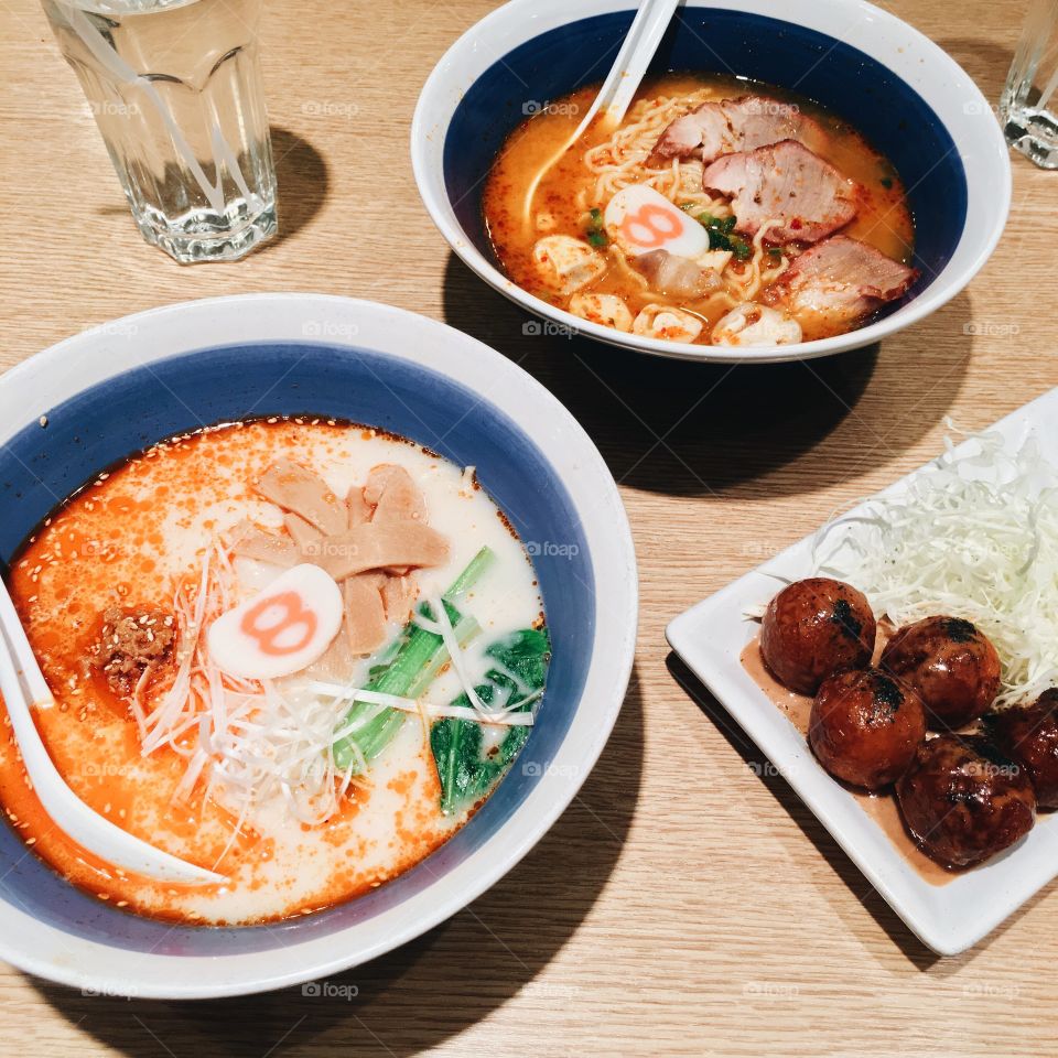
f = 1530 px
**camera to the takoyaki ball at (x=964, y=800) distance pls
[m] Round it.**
Roughly 0.46 m

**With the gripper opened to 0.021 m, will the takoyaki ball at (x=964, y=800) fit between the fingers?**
Nope

